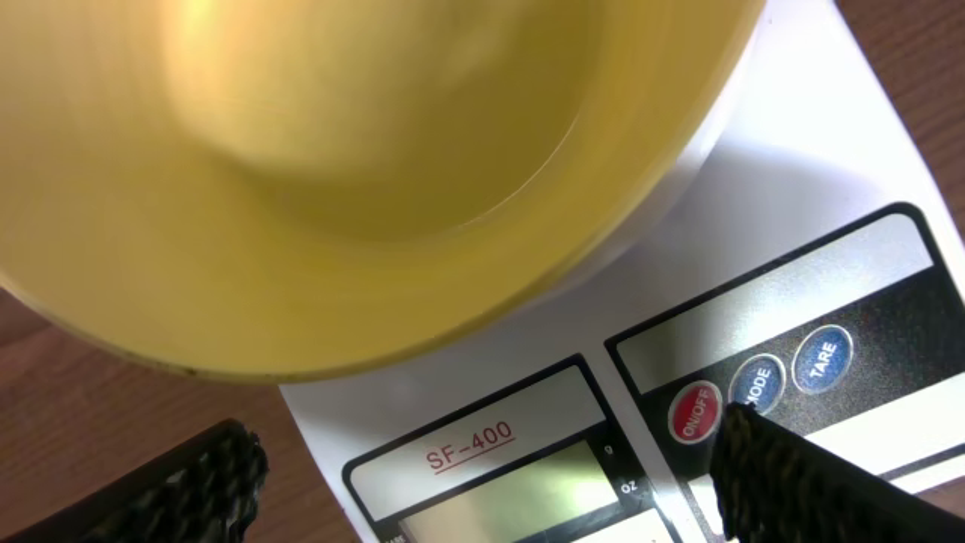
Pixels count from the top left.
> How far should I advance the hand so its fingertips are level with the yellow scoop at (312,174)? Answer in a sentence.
Measured along the approach axis, the fingertips are short of the yellow scoop at (312,174) by 2.8 centimeters.
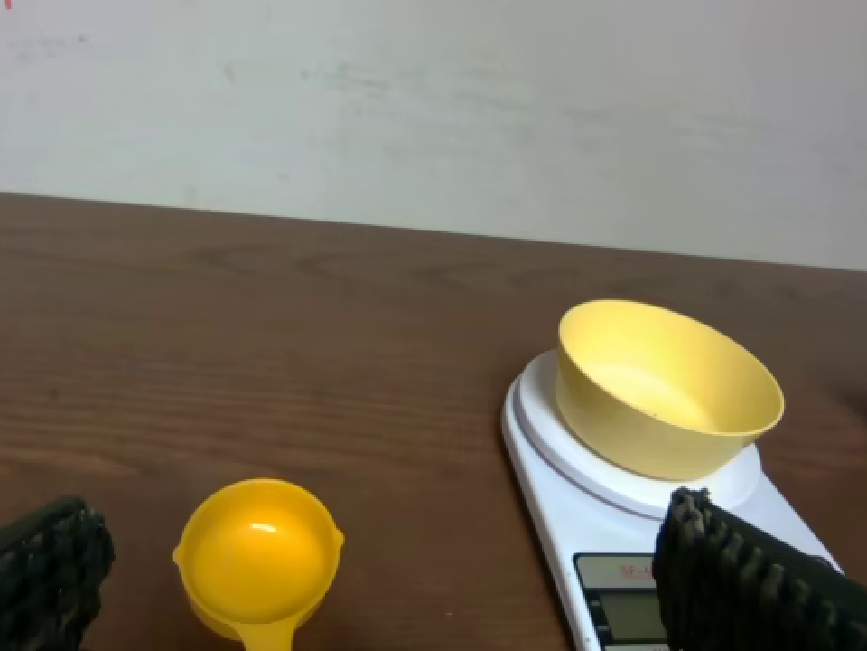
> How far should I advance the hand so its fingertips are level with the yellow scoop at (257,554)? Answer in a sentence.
Measured along the approach axis, the fingertips are short of the yellow scoop at (257,554) by 11.8 centimeters.
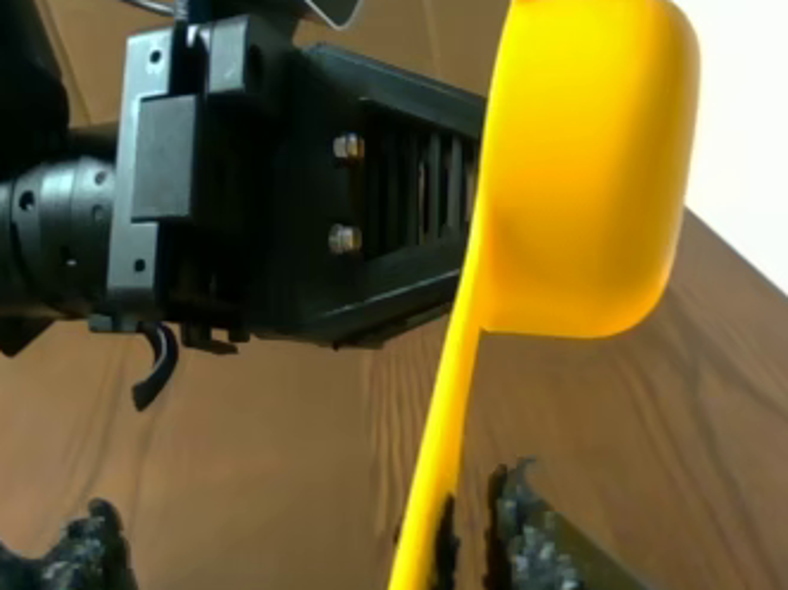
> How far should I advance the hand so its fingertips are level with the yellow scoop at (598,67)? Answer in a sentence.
Measured along the approach axis, the fingertips are short of the yellow scoop at (598,67) by 4.8 centimeters.
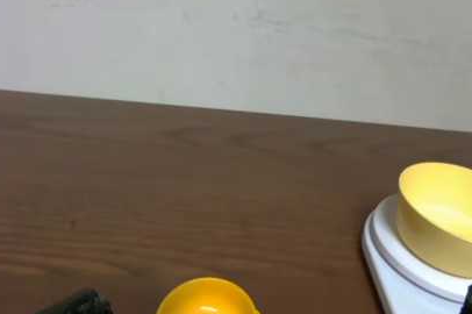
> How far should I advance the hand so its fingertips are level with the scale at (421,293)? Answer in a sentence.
Measured along the approach axis, the fingertips are short of the scale at (421,293) by 15.7 centimeters.
